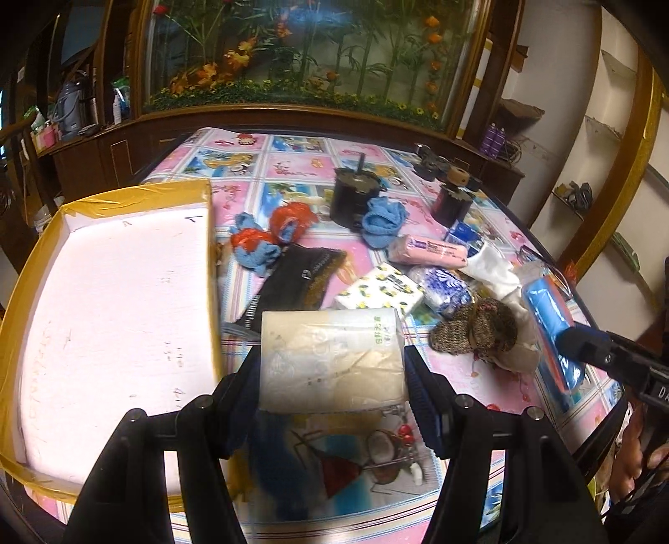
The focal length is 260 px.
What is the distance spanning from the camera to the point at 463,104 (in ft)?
3.727

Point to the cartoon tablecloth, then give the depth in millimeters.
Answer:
[293,168], 444 millimeters

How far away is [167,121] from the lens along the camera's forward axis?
37.08 inches

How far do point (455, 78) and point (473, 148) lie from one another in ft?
1.595

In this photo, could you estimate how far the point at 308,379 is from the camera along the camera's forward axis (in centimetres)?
10.5

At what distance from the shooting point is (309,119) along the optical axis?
113.0 cm

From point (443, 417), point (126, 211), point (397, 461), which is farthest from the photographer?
point (126, 211)

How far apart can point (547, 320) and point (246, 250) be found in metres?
0.254

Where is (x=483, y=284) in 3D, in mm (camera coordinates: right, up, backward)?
(179, -3, -270)

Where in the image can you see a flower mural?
(314, 50)

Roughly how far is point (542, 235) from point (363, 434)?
157.9 cm

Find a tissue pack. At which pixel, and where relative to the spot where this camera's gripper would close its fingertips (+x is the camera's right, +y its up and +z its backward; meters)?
(330,360), offset (-0.001, 0.000, 0.020)

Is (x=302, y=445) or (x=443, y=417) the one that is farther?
(x=302, y=445)

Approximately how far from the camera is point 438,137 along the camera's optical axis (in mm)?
1259

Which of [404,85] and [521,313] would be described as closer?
[521,313]

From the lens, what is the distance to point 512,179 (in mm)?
1355

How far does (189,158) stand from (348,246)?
37.3 centimetres

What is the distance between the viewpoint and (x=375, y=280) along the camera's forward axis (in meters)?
0.232

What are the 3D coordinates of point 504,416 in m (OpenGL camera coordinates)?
(0.058, -0.046, -0.064)

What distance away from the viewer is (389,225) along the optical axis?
282 millimetres
